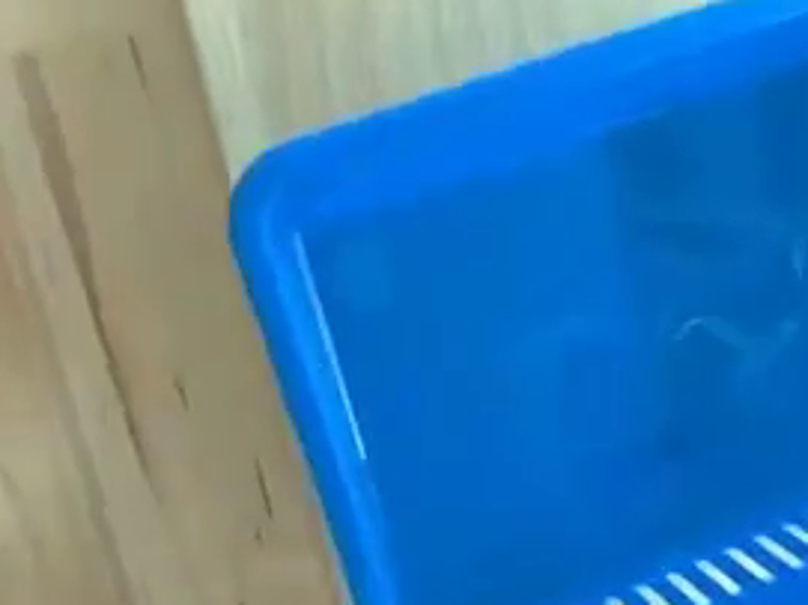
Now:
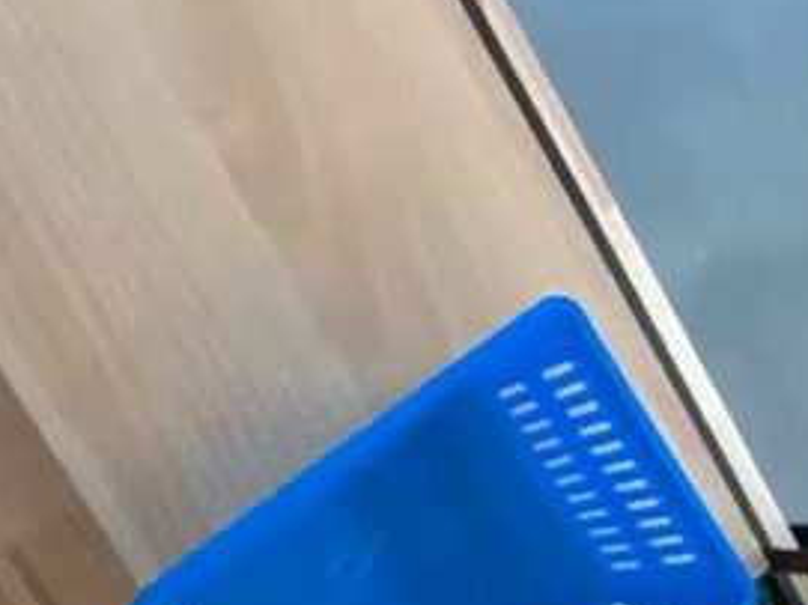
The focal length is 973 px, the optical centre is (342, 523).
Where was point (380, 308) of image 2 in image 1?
out of view
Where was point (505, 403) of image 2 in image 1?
out of view
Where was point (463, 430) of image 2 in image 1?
out of view
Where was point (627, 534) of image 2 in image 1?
out of view
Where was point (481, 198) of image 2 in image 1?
out of view
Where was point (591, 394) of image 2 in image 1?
out of view
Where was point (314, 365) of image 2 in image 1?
out of view
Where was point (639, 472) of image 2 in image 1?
out of view
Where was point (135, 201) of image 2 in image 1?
out of view
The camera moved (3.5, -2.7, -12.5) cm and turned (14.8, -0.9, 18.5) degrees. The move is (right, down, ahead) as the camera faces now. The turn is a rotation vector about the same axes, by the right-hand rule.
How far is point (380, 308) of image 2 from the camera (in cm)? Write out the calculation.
Match in image 1: out of view, so can't triangulate
Depth by eye ≈ 32.5 cm
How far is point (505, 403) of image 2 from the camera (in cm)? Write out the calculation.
Match in image 1: out of view, so can't triangulate
Depth by eye ≈ 32.0 cm
